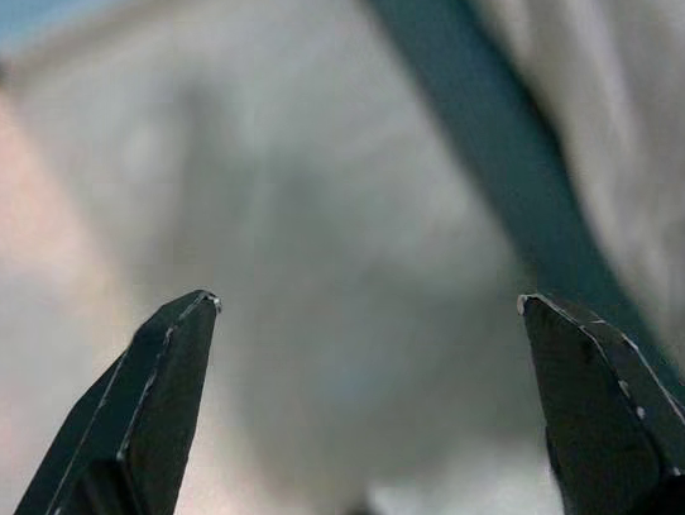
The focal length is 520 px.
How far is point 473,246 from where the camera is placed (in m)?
0.765

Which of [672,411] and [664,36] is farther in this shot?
[664,36]

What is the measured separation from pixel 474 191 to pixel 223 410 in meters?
0.465

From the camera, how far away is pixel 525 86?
44.2 centimetres

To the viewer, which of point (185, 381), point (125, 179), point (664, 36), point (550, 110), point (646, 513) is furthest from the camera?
point (125, 179)

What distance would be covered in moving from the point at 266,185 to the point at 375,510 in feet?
1.485

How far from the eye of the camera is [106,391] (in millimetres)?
75

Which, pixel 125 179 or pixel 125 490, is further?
pixel 125 179

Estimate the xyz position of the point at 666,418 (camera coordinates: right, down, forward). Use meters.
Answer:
(0.044, 0.022, 0.071)

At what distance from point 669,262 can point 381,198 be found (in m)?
0.425

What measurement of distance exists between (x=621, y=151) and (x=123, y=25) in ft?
2.214

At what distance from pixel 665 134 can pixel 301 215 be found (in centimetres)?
49.2

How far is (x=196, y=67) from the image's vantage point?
30.00 inches

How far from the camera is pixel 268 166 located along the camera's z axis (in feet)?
2.459

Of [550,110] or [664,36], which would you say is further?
[550,110]

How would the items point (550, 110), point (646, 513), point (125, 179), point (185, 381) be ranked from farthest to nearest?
1. point (125, 179)
2. point (550, 110)
3. point (185, 381)
4. point (646, 513)

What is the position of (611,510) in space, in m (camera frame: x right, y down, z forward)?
(0.039, 0.036, 0.075)

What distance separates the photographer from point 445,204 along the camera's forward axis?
2.518 ft

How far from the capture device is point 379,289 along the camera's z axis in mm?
744

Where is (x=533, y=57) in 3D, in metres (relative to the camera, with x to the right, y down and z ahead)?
(0.150, -0.157, 0.400)

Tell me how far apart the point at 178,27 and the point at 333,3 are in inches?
9.42

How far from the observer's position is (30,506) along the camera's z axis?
61 mm

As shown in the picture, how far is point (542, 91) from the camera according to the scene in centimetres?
41.3
